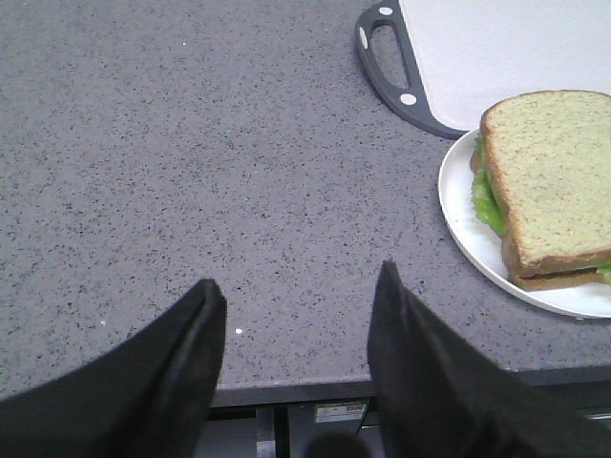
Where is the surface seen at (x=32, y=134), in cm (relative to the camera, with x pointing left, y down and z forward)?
(24.0, -6.5, 41.5)

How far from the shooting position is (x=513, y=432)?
0.204 feet

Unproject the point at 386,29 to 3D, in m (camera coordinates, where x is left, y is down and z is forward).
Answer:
(-0.088, -0.198, 0.521)

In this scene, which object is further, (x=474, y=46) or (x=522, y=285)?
(x=474, y=46)

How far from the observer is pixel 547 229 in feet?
0.97

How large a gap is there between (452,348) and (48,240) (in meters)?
0.34

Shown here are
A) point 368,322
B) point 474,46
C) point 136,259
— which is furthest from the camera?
point 474,46

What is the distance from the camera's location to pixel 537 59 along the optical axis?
1.575ft

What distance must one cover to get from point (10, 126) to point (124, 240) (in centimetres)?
17.7

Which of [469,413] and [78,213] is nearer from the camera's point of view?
[469,413]

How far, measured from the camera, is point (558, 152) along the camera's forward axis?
0.32m

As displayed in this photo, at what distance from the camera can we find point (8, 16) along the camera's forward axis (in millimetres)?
525

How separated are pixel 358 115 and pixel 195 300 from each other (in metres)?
0.36

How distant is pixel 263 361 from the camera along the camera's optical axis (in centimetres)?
29.6

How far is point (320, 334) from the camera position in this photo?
1.008 ft

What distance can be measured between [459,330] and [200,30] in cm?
40.6

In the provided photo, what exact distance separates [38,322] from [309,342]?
178 millimetres

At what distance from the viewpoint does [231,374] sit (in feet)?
0.95

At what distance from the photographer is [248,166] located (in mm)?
396

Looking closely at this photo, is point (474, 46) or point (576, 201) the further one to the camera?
point (474, 46)

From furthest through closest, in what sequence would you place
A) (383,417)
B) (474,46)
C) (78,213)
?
(474,46) → (78,213) → (383,417)

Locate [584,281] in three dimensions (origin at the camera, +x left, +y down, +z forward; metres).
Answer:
(-0.189, 0.050, 0.321)

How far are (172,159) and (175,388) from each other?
338mm
